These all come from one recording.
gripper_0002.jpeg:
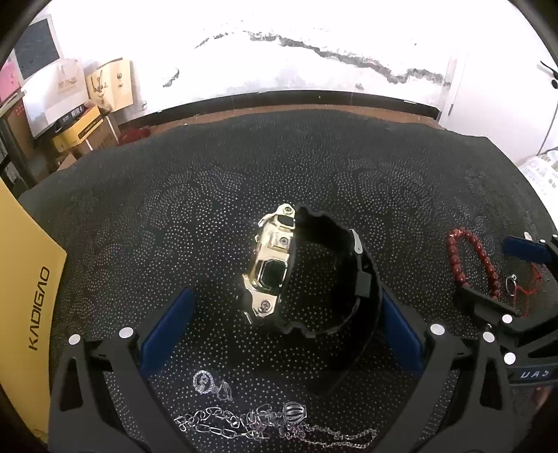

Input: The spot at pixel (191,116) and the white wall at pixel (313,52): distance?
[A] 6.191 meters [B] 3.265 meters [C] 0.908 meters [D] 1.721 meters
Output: C
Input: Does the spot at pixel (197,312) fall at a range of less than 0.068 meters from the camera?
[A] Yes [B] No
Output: B
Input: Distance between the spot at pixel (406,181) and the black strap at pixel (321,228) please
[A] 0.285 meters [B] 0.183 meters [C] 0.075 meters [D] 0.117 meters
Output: D
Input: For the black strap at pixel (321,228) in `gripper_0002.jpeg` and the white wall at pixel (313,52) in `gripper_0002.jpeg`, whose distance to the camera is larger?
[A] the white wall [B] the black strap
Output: A
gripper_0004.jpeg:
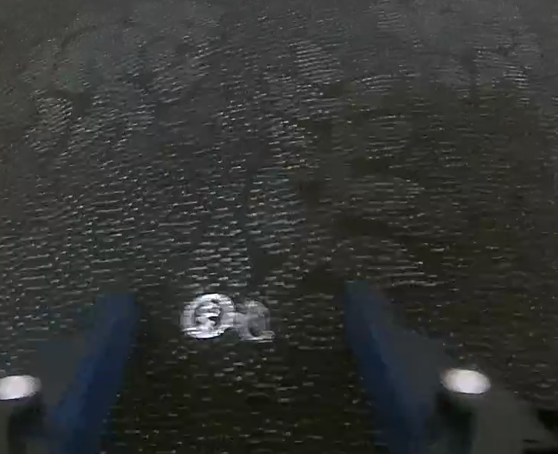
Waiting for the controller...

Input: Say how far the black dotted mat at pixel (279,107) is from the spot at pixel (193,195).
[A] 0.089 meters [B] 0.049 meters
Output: B
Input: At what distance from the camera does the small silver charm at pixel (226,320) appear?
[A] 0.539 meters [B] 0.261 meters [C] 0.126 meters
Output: C
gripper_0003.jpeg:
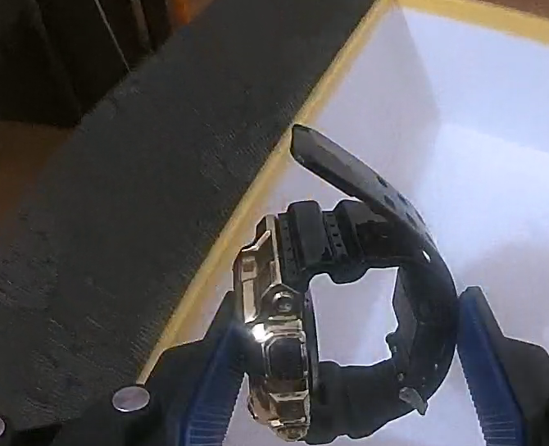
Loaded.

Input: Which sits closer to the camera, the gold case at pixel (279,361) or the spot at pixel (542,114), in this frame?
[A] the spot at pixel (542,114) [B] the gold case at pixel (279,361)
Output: B
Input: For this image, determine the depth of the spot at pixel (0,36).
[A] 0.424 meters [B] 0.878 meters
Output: B
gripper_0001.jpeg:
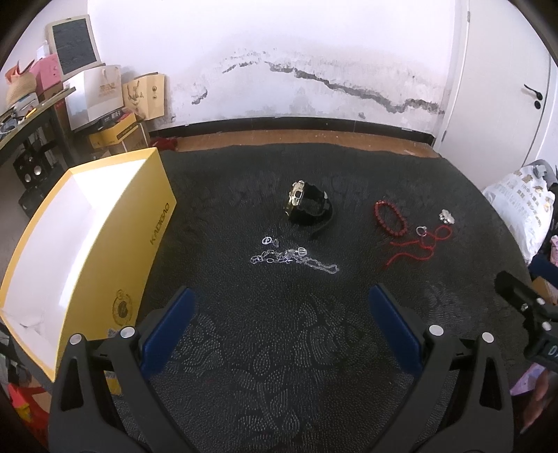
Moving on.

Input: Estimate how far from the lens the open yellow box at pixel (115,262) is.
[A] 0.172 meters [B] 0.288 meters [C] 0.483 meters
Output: A
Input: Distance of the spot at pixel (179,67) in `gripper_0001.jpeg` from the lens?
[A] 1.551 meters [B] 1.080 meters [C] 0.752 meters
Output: B
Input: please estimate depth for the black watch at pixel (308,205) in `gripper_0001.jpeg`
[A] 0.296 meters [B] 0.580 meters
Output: A
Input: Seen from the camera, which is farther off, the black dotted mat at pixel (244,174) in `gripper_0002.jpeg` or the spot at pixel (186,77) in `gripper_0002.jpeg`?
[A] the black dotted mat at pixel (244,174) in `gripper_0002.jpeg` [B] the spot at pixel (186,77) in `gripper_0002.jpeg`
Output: B
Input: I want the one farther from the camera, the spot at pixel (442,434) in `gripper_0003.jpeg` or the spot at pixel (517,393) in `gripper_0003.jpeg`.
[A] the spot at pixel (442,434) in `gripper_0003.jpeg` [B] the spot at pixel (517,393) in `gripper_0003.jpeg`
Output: A
